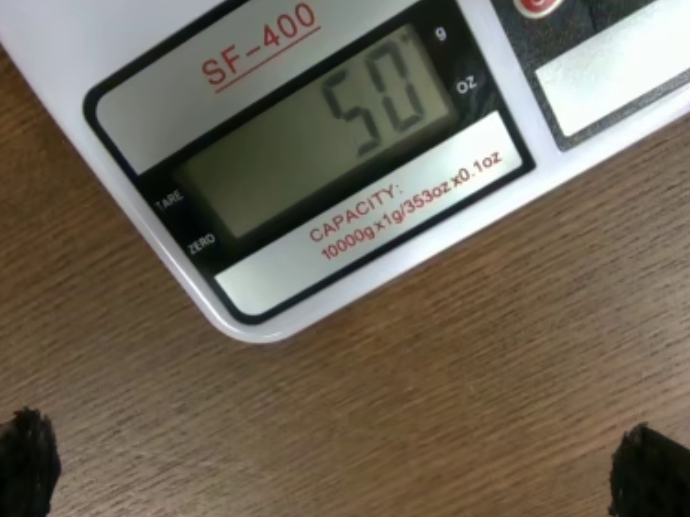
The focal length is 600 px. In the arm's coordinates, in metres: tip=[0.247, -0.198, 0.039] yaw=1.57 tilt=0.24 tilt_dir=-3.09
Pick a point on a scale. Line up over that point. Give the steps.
Scale: pixel (127, 6)
Going straight down, the gripper lands at: (345, 343)
Offset right in the picture ≈ -0.038 m
Offset up in the picture ≈ 0.071 m
Picture right, in the arm's axes = (cos(yaw), sin(yaw)) = (cos(1.57), sin(1.57)) = (0.001, 1.000)
Picture up, in the arm's axes = (-sin(yaw), cos(yaw)) = (-1.000, 0.001)
Move = offset right * picture right + offset up * picture up = -0.038 * (0.001, 1.000) + 0.071 * (-1.000, 0.001) = (-0.071, -0.038) m
Goal = tip + move = (0.247, -0.198) + (-0.071, -0.038) = (0.176, -0.236) m
Length of the move = sqrt((-0.071)^2 + (-0.038)^2) = 0.081 m
Already lined up (within 0.02 m)? 0.081 >= 0.02, so no
